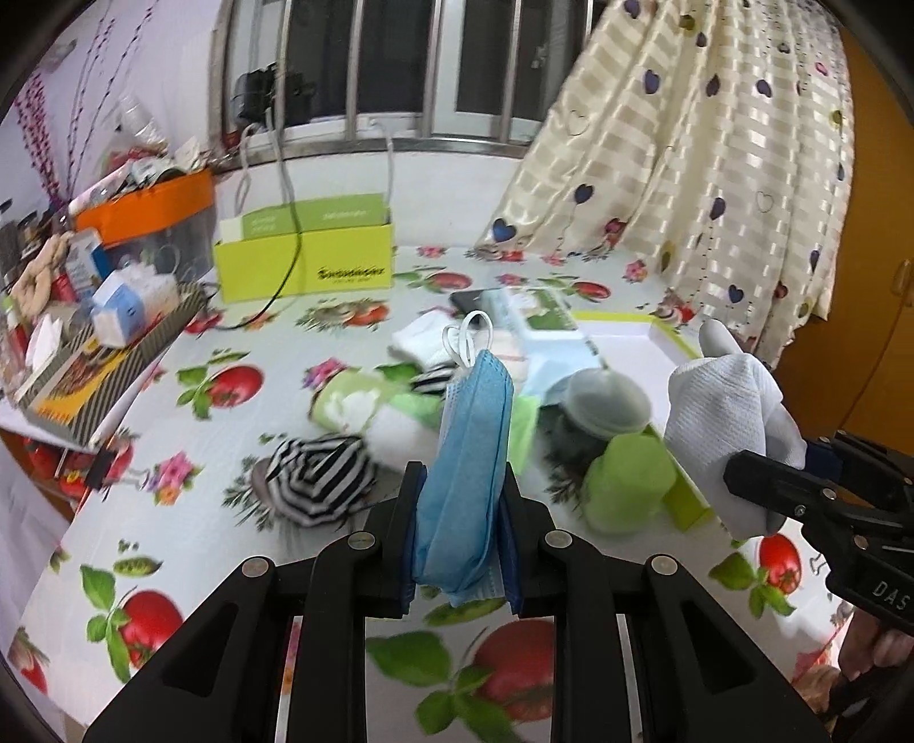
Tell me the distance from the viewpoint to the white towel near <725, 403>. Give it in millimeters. roughly 111 millimeters
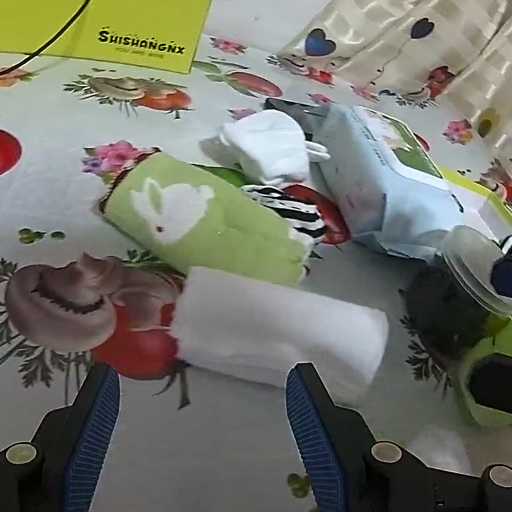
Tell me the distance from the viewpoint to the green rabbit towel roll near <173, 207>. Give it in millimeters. roughly 211 millimeters
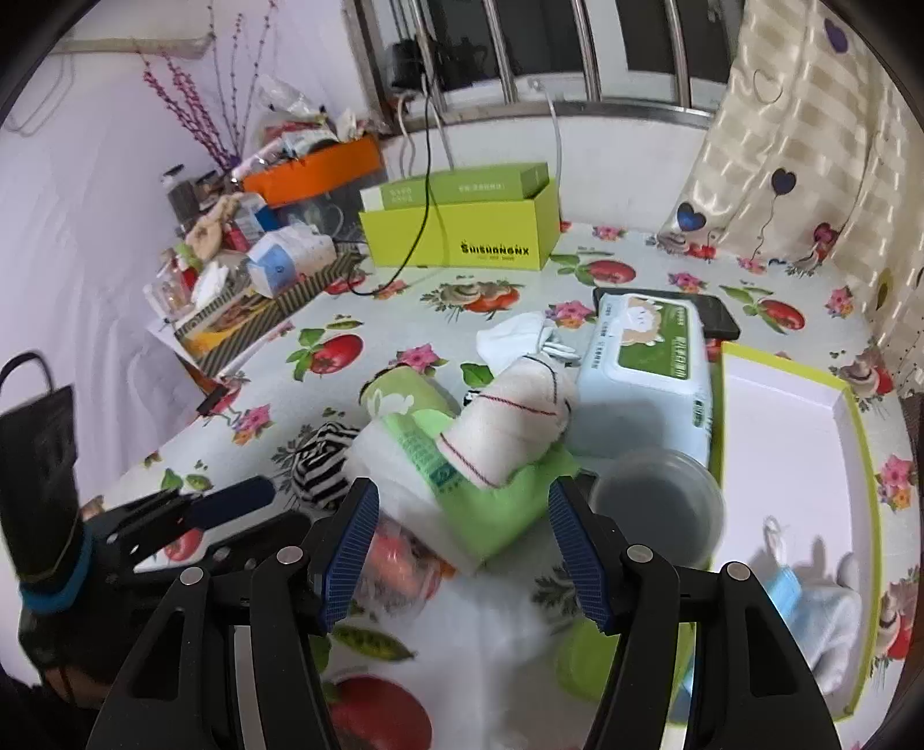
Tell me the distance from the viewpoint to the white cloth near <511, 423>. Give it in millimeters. roughly 175 millimeters
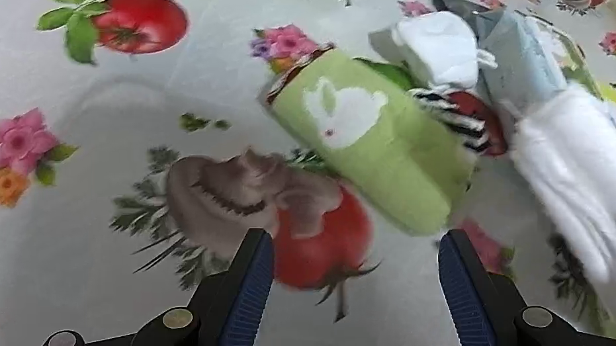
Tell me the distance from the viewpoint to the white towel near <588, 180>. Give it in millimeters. roughly 134 millimeters
